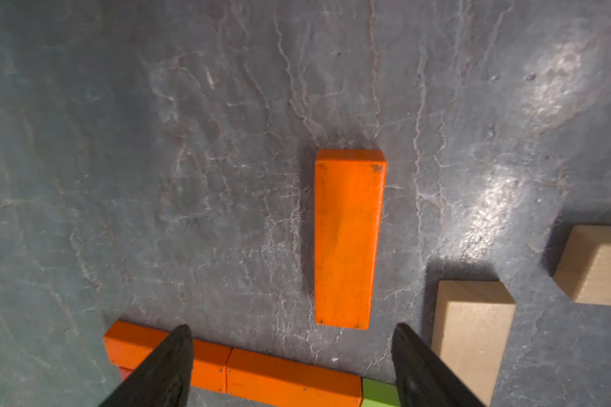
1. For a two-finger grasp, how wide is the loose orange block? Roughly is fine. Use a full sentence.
For the loose orange block, the width is 3 centimetres.
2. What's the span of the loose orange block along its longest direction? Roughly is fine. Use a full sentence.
At full length, the loose orange block measures close to 9 centimetres.
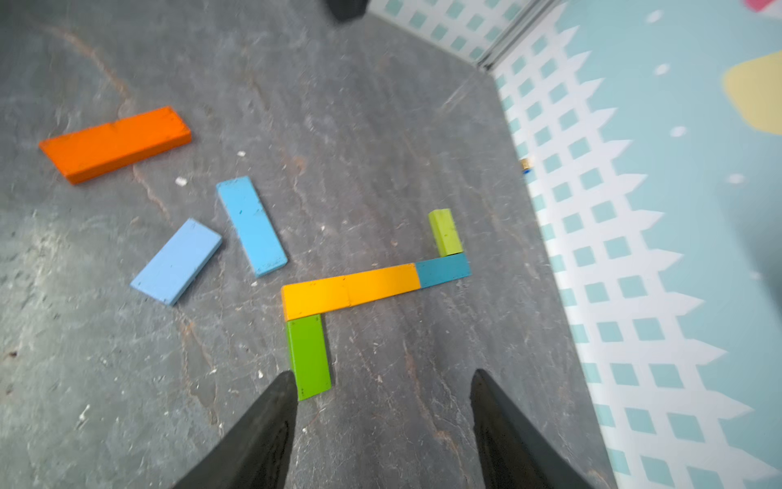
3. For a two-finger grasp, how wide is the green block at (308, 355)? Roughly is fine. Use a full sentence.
For the green block at (308, 355), the width is 3 centimetres.
